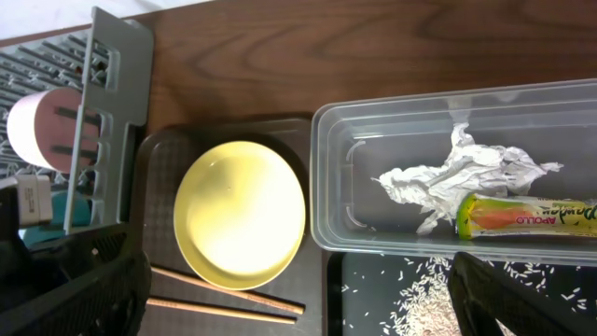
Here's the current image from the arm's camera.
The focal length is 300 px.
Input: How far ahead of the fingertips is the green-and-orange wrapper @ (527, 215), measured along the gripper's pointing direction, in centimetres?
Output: around 16.5 centimetres
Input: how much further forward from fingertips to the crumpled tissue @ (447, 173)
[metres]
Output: around 0.210 metres
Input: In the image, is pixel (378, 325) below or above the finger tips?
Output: below
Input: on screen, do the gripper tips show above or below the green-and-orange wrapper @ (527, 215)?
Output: below
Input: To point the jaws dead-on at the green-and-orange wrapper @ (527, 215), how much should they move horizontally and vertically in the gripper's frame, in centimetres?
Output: right: 21.4 centimetres and down: 8.5 centimetres
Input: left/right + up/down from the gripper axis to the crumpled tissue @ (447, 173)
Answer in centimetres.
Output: right: 15.5 centimetres and down: 6.4 centimetres
